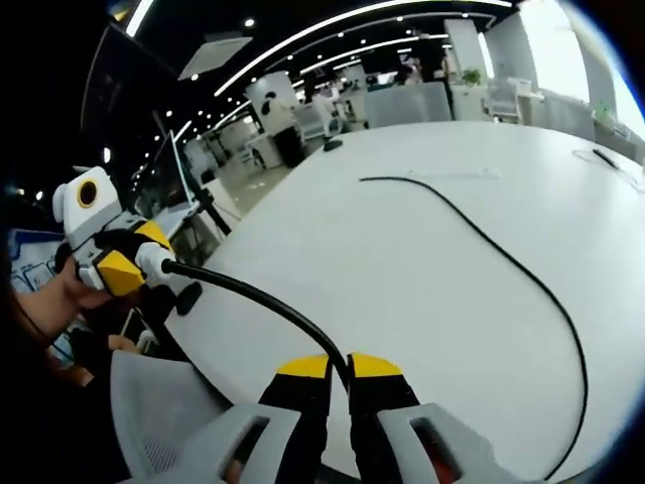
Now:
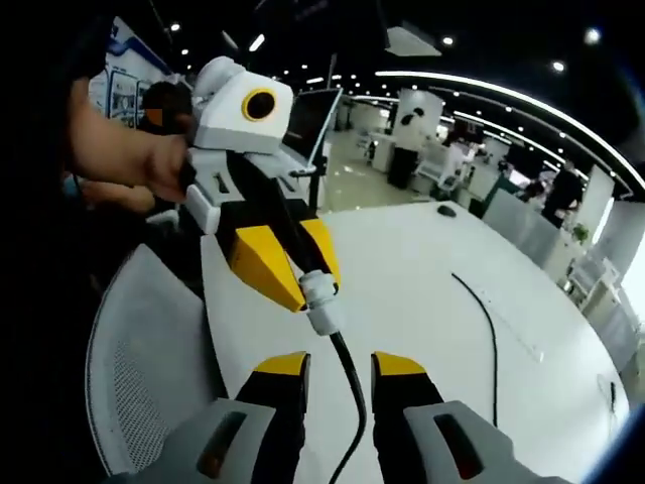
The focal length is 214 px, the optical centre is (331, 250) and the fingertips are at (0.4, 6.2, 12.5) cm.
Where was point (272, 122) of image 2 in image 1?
[103, 195]
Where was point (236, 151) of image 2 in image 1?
[97, 232]
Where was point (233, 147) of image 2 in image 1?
[94, 231]
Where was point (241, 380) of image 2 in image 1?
[257, 396]
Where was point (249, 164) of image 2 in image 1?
[106, 232]
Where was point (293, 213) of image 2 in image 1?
[131, 231]
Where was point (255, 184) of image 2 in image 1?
[108, 237]
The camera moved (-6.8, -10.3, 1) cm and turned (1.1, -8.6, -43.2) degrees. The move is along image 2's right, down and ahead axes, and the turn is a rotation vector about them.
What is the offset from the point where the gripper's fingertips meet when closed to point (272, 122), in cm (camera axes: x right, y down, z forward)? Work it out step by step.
Match in image 1: (103, 195)
Lens distortion: too large to triangulate
Depth ≈ 14.1 cm
Right of the camera ≈ -4.6 cm
Down from the camera ≈ -10.1 cm
From the fingertips = (right, down, depth) - fingertips = (-4.6, -10.1, 14.1) - (0.4, 6.2, 12.5) = (-5.0, -16.3, 1.6) cm
If I closed now, would that point be between the fingertips? no
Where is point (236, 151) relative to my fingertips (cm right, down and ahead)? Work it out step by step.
Match in image 1: (97, 232)
Lens distortion: too large to triangulate
Depth ≈ 14.1 cm
Right of the camera ≈ -7.4 cm
Down from the camera ≈ -7.7 cm
From the fingertips = (right, down, depth) - fingertips = (-7.4, -7.7, 14.1) - (0.4, 6.2, 12.5) = (-7.8, -13.9, 1.6) cm
If I closed now, would that point be between the fingertips? no
